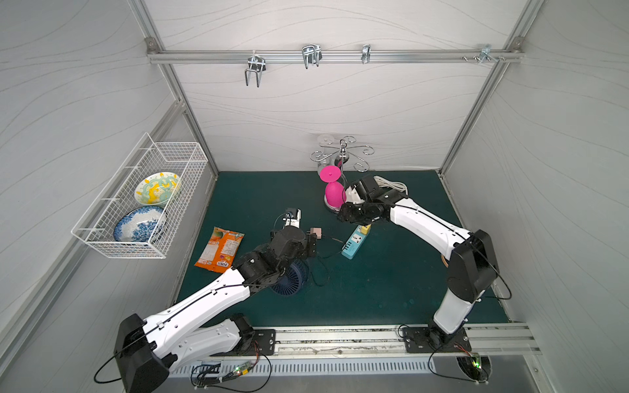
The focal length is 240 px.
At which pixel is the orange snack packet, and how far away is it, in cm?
(221, 247), 93.5 cm
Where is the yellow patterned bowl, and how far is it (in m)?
(156, 189), 0.715 m
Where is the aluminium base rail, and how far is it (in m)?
(292, 341), 0.764 m
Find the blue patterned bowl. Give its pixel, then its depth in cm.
(141, 224), 64.2 cm
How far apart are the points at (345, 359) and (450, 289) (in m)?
0.416
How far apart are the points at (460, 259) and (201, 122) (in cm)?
108.2
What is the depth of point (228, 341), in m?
0.602
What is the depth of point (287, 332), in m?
0.778
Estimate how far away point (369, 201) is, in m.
0.729
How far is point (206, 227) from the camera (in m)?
1.023
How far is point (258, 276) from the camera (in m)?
0.512
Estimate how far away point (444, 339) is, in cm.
65.3
